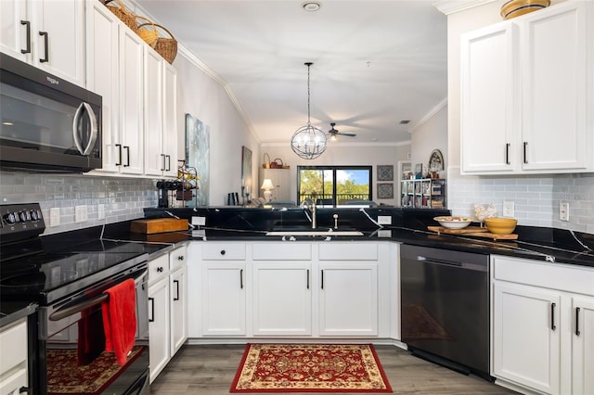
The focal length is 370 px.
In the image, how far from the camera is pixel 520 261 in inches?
81.8

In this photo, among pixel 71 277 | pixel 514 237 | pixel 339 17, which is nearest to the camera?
pixel 71 277

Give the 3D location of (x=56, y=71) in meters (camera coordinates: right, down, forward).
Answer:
(-1.04, -0.54, 1.61)

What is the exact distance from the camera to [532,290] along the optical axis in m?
2.03

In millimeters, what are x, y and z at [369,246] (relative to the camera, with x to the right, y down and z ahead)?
(540, 361, 2758)

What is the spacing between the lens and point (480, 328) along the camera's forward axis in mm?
2248

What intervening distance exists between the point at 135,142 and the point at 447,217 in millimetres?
2278

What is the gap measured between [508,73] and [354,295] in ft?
5.97

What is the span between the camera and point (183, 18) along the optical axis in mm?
3131

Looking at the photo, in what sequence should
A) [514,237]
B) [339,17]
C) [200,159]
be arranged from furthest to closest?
[200,159], [339,17], [514,237]

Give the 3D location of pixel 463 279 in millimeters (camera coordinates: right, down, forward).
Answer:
(1033, 509, 2307)

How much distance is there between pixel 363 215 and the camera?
325 centimetres

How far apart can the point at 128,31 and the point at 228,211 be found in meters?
1.55

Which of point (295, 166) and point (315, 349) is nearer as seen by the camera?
point (315, 349)

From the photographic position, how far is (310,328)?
2787 mm

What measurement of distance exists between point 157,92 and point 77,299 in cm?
171

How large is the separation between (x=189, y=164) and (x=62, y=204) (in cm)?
174

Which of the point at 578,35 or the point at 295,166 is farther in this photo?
the point at 295,166

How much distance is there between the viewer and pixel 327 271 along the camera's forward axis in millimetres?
2766

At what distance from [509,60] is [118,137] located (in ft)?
8.00

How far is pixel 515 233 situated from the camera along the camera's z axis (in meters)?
2.67

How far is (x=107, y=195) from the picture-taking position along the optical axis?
102 inches
